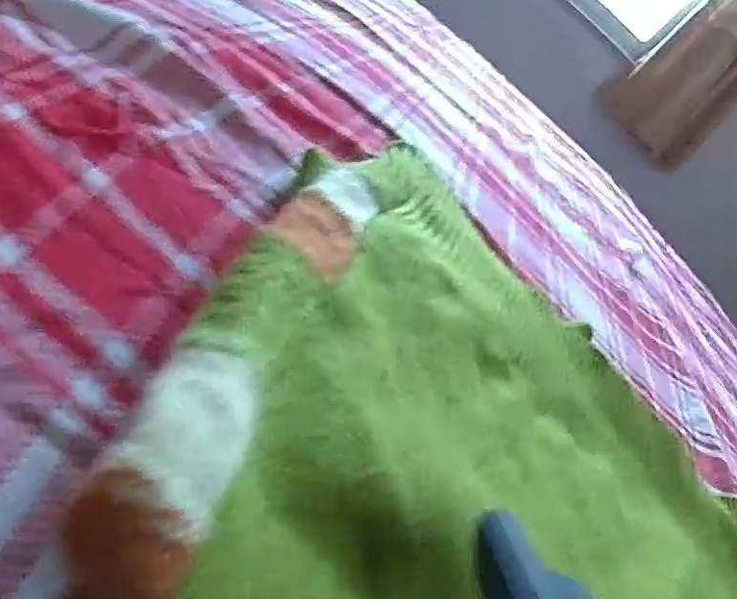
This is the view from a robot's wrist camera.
the point at (671, 325) depth estimate - 60.7 centimeters
sensor-to-point at (59, 70) distance - 17.9 centimeters
further back: the point at (674, 114) or the point at (51, 259) - The point at (674, 114)
camera depth of the point at (270, 195) - 21.3 centimeters
the point at (62, 102) depth value - 16.9 centimeters
the point at (51, 259) ↔ the point at (684, 184) distance - 219.8 centimeters
distance from camera to the point at (684, 184) - 190.0 centimeters
